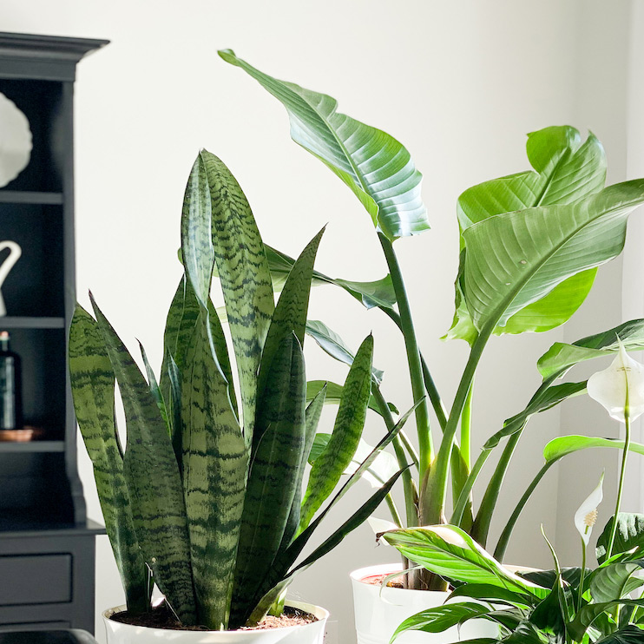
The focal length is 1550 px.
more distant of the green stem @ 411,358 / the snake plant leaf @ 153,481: green stem
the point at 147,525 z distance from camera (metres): 1.64
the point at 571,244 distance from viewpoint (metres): 1.82
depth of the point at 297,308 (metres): 1.67
